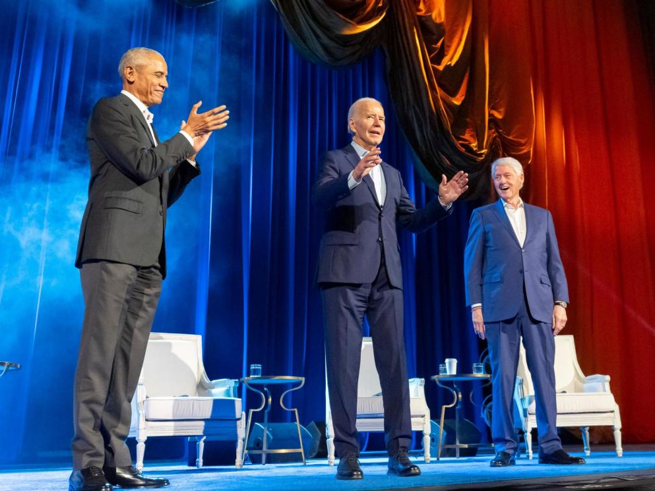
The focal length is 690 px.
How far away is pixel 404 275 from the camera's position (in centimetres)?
594

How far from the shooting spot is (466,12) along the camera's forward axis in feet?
20.2

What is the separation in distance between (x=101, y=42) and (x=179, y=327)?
2198mm

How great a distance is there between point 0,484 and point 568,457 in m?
2.59

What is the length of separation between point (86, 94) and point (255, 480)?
3.36 metres

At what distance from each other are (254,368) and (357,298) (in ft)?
6.72

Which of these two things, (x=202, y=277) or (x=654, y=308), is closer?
(x=202, y=277)

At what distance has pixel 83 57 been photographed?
16.7 ft

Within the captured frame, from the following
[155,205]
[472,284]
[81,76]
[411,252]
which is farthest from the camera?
[411,252]

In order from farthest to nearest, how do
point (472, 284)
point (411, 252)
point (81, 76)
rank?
point (411, 252) > point (81, 76) > point (472, 284)

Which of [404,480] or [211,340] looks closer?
[404,480]

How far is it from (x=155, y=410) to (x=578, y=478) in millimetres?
2243

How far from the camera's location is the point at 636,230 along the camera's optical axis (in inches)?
255

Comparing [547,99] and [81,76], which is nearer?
[81,76]

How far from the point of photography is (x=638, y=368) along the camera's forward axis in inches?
242

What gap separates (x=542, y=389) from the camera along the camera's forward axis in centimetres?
333

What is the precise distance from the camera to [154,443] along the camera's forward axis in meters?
4.97

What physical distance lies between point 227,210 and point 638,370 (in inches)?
154

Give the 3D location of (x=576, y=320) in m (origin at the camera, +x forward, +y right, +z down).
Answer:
(6.11, 2.23, 0.67)

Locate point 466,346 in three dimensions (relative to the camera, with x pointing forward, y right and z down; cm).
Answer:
(607, 123, 90)

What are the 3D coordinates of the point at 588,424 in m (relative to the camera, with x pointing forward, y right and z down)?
(4.26, 1.62, 1.11)

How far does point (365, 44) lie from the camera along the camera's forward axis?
5607mm

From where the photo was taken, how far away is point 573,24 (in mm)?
6899
